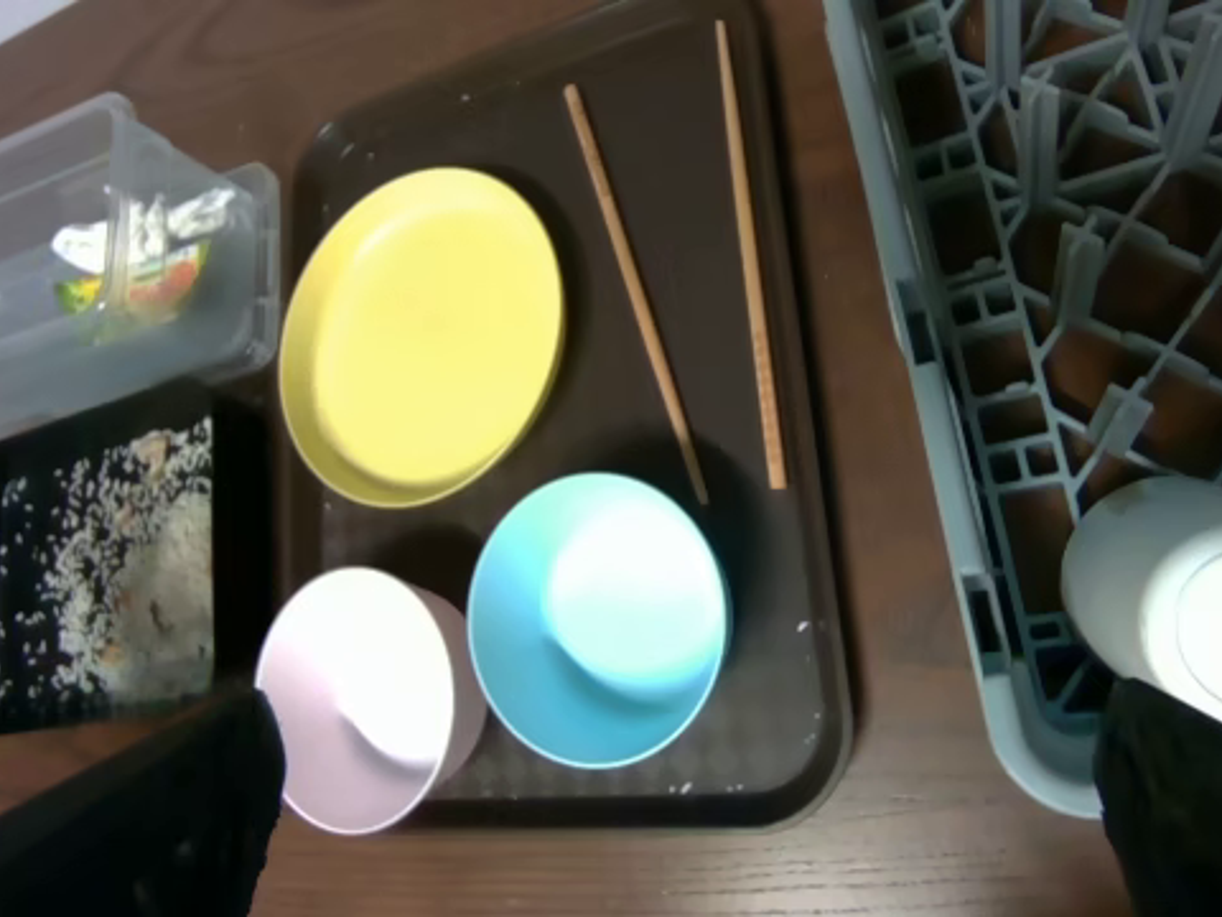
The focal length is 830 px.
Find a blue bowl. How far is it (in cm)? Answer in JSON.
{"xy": [596, 615], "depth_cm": 38.3}
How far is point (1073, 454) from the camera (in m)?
0.312
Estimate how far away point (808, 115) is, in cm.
38.6
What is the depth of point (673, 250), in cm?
40.2
